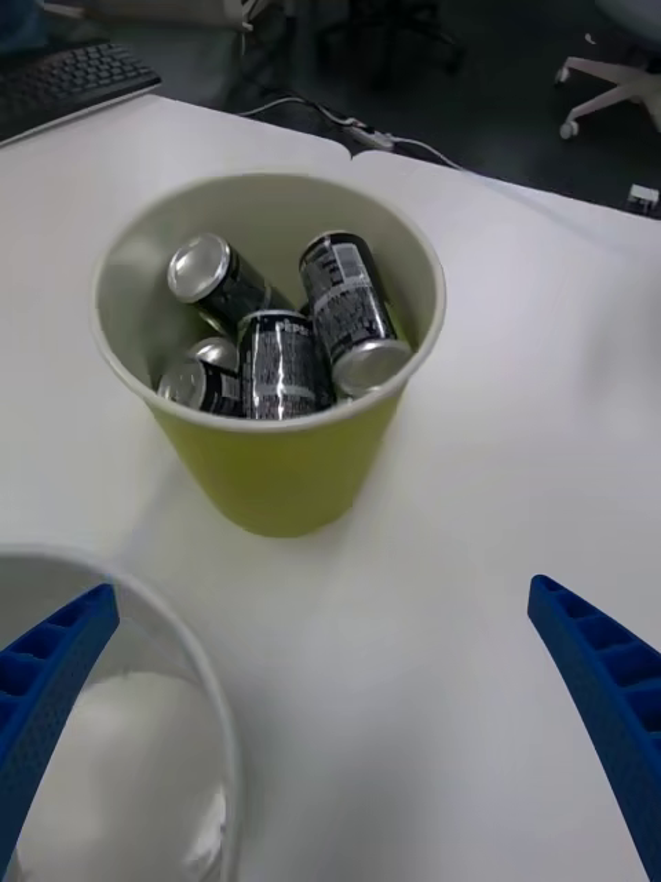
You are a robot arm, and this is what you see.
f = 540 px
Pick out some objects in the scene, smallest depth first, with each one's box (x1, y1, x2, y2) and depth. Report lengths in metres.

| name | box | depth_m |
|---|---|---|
| black soda can | [300, 232, 412, 398] | 0.319 |
| yellow-green bucket | [92, 171, 445, 536] | 0.334 |
| black soda can | [240, 310, 332, 420] | 0.338 |
| black soda can | [167, 233, 292, 338] | 0.360 |
| black soda can | [157, 357, 242, 416] | 0.363 |
| white bucket | [0, 546, 241, 882] | 0.380 |
| black keyboard | [0, 41, 161, 145] | 0.803 |
| white power strip | [347, 125, 395, 152] | 2.291 |
| office chair | [317, 0, 465, 87] | 2.740 |

